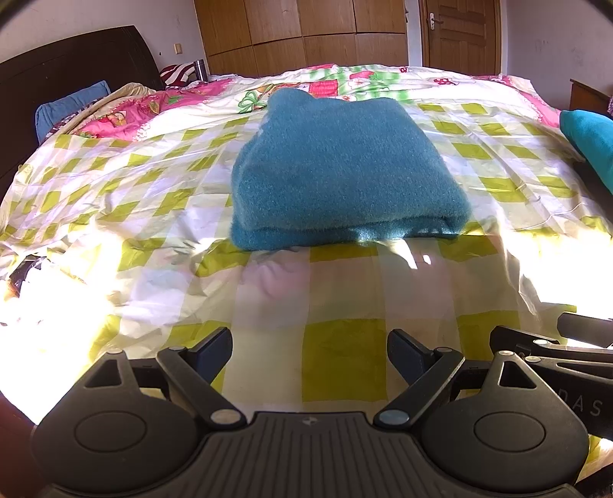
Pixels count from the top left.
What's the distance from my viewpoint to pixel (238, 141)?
It's about 47.7 centimetres away.

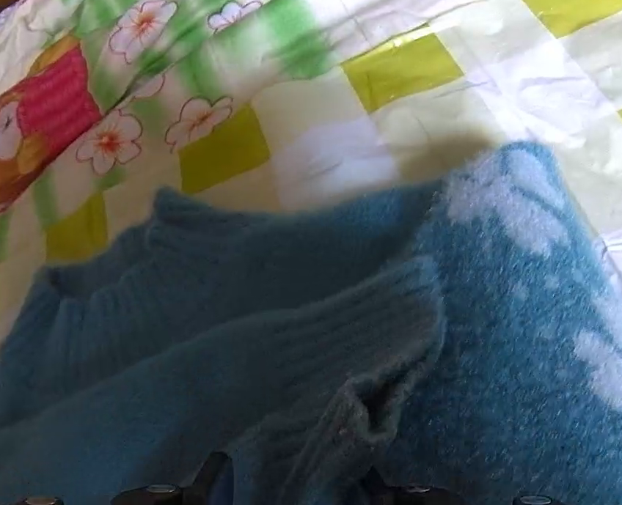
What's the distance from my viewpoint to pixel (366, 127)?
It's about 26.7 centimetres away.

